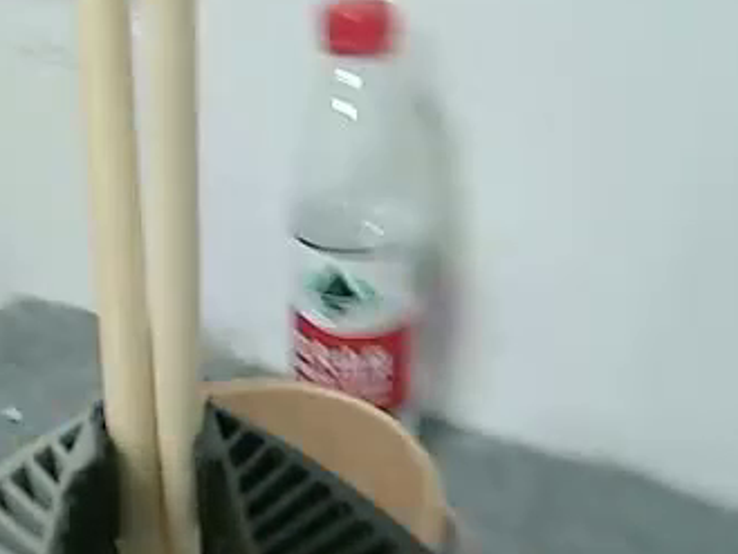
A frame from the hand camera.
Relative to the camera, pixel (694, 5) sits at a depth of 17.4 in.
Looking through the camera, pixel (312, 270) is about 19.2 in away.
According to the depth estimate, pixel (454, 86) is 19.2 in from the camera.
